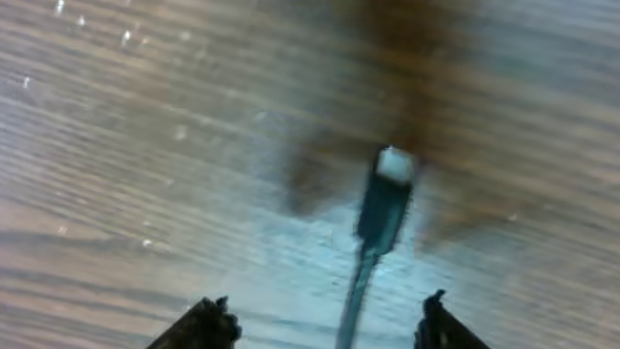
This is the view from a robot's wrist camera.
Is the point at <27, 329> at a shallower depth than the point at <600, 184>? Answer yes or no.
Answer: no
If I'm looking through this camera, how far away is the charger at <381, 206> in centimeters?
Answer: 10.8 cm
Is the point at <106, 327> farther from the camera than the point at <307, 245>, or is it the other way around?
Answer: the point at <106, 327>
depth from camera for the point at <553, 130>
[centimeters]
Answer: 9.5 cm
For this image, determine the depth of the point at <336, 212>. [centimeters]
Answer: 11.8 cm
Give me the depth of the point at <534, 102>. [centimeters]
Answer: 9.4 cm
how far away is the charger at <381, 206> from the point at <336, 212>
[centimeters]
Answer: 1.5 cm
